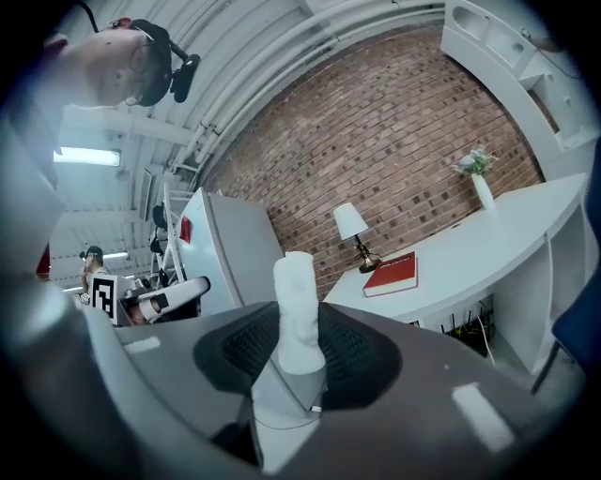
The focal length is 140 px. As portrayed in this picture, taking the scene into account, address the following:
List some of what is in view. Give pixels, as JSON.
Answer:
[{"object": "long white ceiling light strip", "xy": [87, 157]}]

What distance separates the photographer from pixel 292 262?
0.363 feet

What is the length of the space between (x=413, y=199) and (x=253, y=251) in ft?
3.384

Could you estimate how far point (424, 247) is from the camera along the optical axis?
57.3 centimetres

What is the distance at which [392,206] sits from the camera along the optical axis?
770mm

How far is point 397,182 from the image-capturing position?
2.422 feet

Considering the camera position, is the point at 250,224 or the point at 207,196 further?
the point at 250,224

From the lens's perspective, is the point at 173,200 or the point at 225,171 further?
the point at 225,171

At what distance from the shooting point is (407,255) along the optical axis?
50.4cm

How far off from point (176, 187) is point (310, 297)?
8.386 ft

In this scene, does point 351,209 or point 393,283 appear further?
point 351,209

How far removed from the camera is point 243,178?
1379 mm

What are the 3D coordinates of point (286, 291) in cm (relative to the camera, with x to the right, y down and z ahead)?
(-1.0, 4.2, 10.3)

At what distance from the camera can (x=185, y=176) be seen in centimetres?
161.7

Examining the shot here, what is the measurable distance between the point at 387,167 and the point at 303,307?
98.6 cm

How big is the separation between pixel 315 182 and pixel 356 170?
29.9 cm

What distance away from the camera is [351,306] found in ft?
1.394

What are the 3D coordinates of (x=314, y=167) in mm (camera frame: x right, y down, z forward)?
(107, -519, 998)
